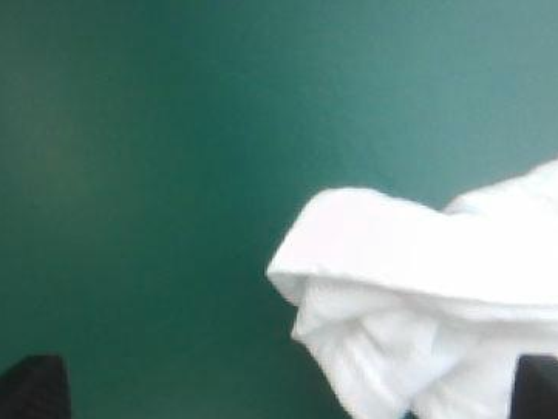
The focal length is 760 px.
Looking through the camera, pixel (159, 0) is about 370 mm away.
When pixel (197, 204) and pixel (544, 339) are compared by distance to the camera, the closer is pixel (544, 339).
The distance separating pixel (322, 135) and pixel (521, 203) is roughly 91 mm.
The distance from the camera to pixel (322, 135) comes out to 339 mm.
